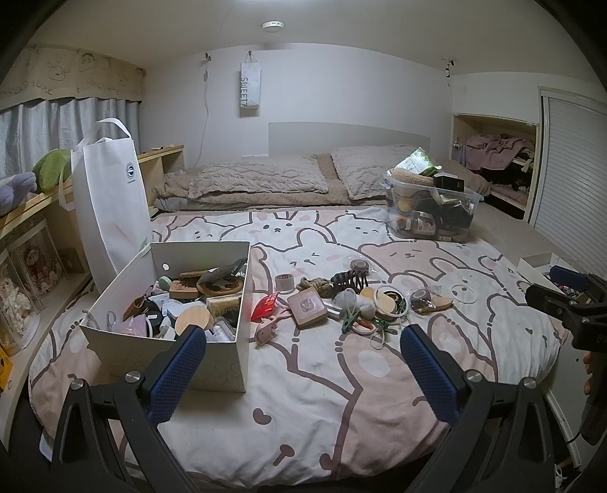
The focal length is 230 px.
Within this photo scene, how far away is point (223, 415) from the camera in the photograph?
0.861ft

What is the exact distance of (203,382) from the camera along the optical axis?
286mm

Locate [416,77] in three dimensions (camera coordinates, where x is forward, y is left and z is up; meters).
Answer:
(1.117, -0.818, 1.305)

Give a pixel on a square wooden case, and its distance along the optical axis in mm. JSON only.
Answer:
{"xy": [307, 307], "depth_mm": 455}

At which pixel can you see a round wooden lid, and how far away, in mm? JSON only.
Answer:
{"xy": [383, 302], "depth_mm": 452}

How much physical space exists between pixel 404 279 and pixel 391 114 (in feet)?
4.28

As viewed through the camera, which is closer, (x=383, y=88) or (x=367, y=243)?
(x=367, y=243)

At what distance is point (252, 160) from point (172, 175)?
464mm

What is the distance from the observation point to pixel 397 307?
0.45 meters

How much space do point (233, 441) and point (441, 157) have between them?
2.01 m

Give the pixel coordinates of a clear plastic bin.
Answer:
(429,224)

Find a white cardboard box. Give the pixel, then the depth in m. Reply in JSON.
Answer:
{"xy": [125, 357], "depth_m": 0.251}

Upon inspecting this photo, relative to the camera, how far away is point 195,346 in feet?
0.32

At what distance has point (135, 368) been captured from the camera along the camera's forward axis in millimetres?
265

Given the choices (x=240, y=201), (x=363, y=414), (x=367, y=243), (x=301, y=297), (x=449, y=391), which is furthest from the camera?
(x=240, y=201)

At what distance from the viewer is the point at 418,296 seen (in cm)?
45.5

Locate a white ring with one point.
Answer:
(465, 292)

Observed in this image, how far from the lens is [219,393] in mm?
298

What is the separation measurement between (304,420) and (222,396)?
12.7cm

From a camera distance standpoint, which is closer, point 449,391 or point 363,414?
point 449,391

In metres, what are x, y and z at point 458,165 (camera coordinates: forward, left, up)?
(1.321, -1.153, 0.703)

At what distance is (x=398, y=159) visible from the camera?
1.18 m

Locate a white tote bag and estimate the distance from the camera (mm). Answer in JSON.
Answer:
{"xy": [110, 201], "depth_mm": 399}
